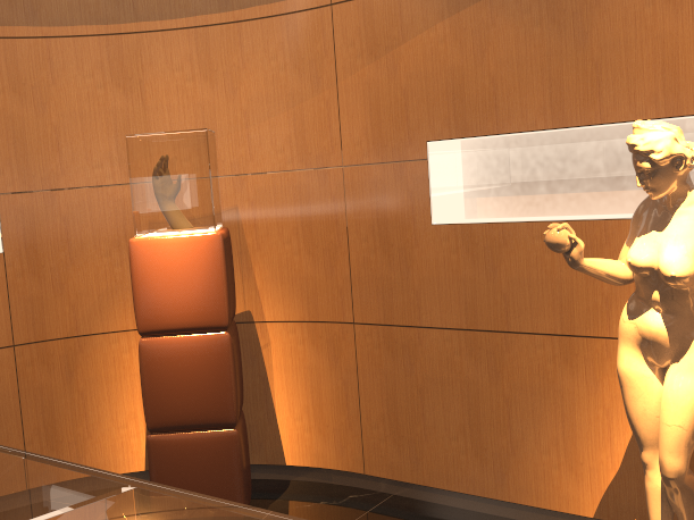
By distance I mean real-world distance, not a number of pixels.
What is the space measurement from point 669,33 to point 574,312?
124 centimetres

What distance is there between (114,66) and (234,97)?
70cm

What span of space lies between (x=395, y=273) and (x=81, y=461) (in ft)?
6.95

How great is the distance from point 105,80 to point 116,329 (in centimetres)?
141

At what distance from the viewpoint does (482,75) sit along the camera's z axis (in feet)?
15.5

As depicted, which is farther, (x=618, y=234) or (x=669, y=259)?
(x=618, y=234)

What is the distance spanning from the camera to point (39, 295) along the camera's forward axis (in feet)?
17.9

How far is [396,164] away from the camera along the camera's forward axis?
200 inches

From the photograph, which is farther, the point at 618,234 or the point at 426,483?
the point at 426,483

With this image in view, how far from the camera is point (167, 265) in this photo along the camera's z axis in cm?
484

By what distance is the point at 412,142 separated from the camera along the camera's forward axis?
5008 millimetres

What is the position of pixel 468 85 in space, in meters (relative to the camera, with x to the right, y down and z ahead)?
(0.56, -0.81, 4.77)

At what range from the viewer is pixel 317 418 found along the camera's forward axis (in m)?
5.59

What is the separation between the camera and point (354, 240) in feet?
17.4

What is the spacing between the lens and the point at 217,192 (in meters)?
5.12

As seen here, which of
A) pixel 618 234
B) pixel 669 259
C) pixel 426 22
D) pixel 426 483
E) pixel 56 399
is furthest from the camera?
pixel 56 399

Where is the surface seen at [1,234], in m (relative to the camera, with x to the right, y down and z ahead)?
(-1.87, -0.14, 5.34)

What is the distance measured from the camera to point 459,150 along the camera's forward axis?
4.85 meters

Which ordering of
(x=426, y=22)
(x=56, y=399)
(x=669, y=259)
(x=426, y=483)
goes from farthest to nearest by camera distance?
(x=56, y=399) > (x=426, y=483) > (x=426, y=22) > (x=669, y=259)

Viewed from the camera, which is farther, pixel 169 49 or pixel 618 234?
pixel 169 49

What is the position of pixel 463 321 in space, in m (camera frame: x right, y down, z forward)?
(0.56, 0.30, 4.94)

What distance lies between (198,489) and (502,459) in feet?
4.91

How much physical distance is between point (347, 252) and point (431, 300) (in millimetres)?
572
